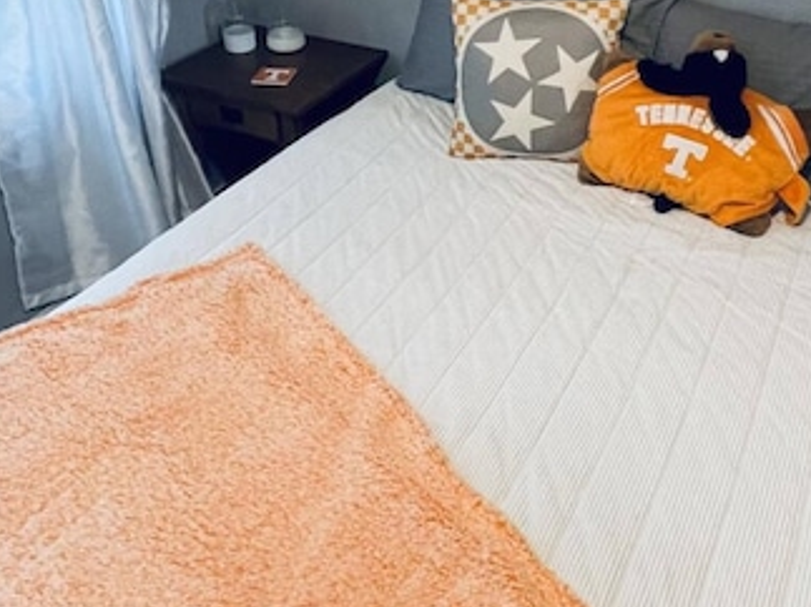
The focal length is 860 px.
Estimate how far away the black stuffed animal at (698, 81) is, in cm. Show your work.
Endpoints: (636, 62), (749, 128)
Actual size ≈ 26.6 cm
Size in the image = √((749 − 636)² + (128 − 62)²) = 131 px
Depth = focal length × actual size / size in the image = 860 × 26.6 / 131 = 174.6 cm
